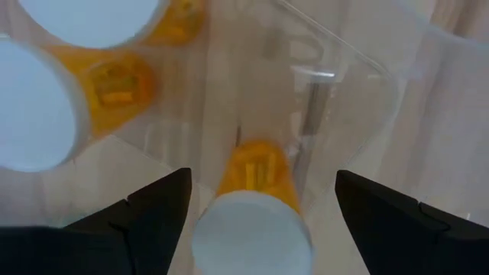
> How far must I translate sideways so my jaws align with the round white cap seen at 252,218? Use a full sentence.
The left-right offset of the round white cap seen at 252,218 with respect to the end effector is 8 mm left.
